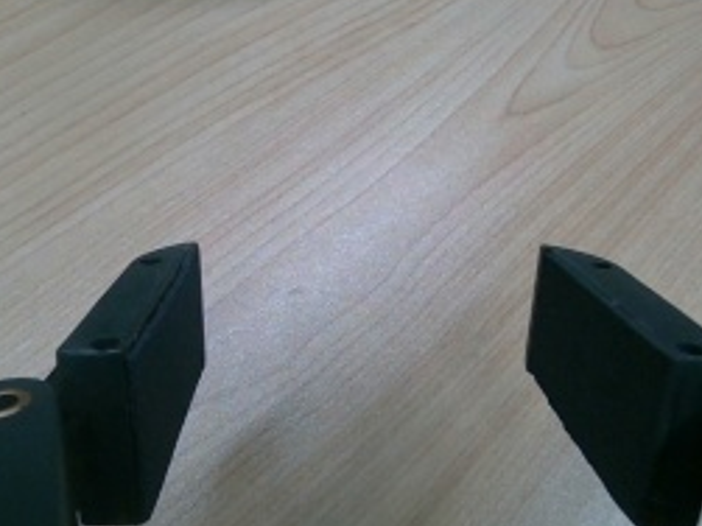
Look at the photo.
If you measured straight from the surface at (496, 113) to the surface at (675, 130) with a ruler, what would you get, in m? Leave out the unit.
0.051
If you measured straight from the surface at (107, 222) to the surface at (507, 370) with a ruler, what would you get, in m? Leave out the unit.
0.100
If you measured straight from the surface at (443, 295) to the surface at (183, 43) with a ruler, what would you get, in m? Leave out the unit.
0.115
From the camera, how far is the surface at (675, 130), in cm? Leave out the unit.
17.8
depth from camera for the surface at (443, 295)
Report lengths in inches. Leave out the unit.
5.6
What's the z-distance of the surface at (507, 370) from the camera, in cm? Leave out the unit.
13.3
